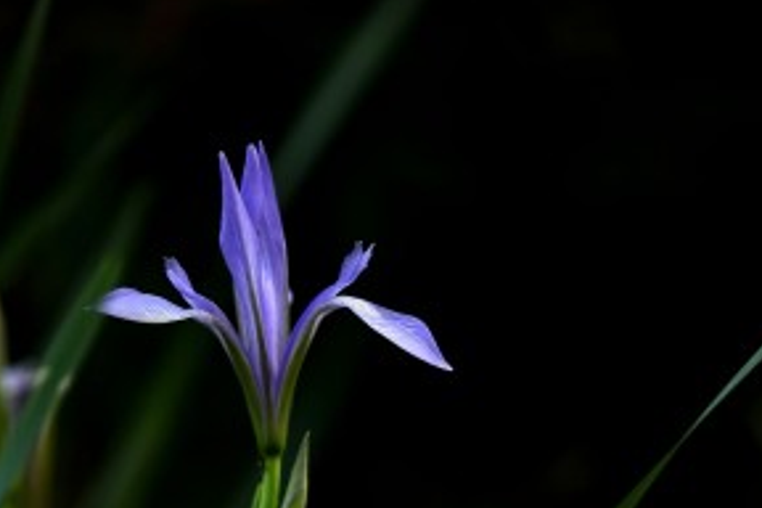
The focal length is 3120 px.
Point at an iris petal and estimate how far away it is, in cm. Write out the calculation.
Pixel: (398, 329)
Edges: (337, 297), (451, 366)
Apparent size = √((451 - 337)² + (366 - 297)²) = 133 px
Real size ≈ 2.4 cm
Distance = focal length × real size / apparent size = 3120 × 2.4 / 133 = 56.3 cm
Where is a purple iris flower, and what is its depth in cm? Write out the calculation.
Pixel: (268, 302)
Edges: (168, 257), (448, 366)
Apparent size = √((448 - 168)² + (366 - 257)²) = 300 px
Real size ≈ 5.5 cm
Distance = focal length × real size / apparent size = 3120 × 5.5 / 300 = 57.2 cm
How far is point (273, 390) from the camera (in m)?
0.570
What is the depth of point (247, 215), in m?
0.569
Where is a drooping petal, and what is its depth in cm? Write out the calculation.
Pixel: (366, 313)
Edges: (313, 300), (451, 366)
Apparent size = √((451 - 313)² + (366 - 300)²) = 153 px
Real size ≈ 2.7 cm
Distance = focal length × real size / apparent size = 3120 × 2.7 / 153 = 55.1 cm
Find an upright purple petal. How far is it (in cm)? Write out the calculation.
Pixel: (268, 250)
Edges: (257, 146), (273, 369)
Apparent size = √((273 - 257)² + (369 - 146)²) = 224 px
Real size ≈ 4.1 cm
Distance = focal length × real size / apparent size = 3120 × 4.1 / 224 = 57.1 cm
